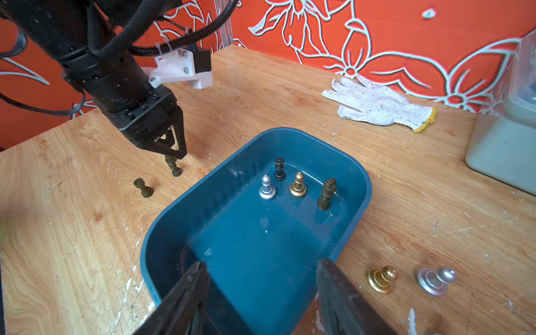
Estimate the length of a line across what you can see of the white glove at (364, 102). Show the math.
Real size ~ 20.3 cm
Endpoints: (333, 88), (424, 128)
Size in the image = sqrt((424 - 333)**2 + (128 - 88)**2) = 99 px
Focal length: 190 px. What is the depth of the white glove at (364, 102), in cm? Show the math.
Distance = focal length * real size / size in the image = 190 * 20.3 / 99 = 39.0 cm
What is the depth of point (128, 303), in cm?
21.7
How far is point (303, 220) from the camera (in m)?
0.260
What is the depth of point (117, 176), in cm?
34.4
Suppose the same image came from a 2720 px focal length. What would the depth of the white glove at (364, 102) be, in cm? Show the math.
Distance = focal length * real size / size in the image = 2720 * 20.3 / 99 = 557.7 cm
